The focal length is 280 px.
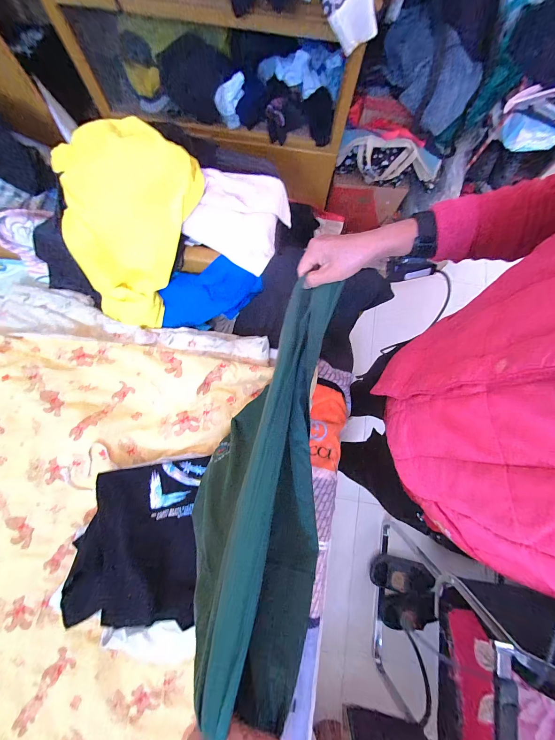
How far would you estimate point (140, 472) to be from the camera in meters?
0.671

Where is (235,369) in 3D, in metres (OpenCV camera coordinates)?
(-0.106, -0.002, 0.698)

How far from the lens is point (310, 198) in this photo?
1.195 metres

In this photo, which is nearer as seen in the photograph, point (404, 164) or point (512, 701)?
point (512, 701)

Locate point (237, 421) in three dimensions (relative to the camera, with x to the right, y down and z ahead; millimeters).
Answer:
(-97, 126, 674)

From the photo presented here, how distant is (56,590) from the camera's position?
0.627 meters

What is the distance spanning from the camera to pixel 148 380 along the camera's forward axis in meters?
0.705

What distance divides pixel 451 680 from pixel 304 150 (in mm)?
1720

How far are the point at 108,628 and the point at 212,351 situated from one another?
654 mm

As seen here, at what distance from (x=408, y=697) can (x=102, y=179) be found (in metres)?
1.874

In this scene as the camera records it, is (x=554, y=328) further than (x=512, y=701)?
No

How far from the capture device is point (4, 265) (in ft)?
2.677

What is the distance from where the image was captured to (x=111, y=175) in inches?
23.71

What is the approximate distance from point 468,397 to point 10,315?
1.057 meters

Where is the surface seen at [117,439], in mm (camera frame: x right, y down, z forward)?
(-399, 173, 690)

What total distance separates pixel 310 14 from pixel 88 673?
158.6 centimetres

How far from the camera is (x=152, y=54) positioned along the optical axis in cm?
88.8

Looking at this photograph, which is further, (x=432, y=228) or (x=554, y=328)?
(x=432, y=228)

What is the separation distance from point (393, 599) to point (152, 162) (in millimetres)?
1651

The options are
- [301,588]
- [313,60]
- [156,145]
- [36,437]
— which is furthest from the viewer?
[313,60]

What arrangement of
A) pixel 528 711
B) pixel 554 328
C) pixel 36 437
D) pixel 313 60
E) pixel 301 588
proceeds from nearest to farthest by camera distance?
1. pixel 554 328
2. pixel 301 588
3. pixel 36 437
4. pixel 528 711
5. pixel 313 60

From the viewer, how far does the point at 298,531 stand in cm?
36.2

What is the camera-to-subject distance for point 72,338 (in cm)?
72.7
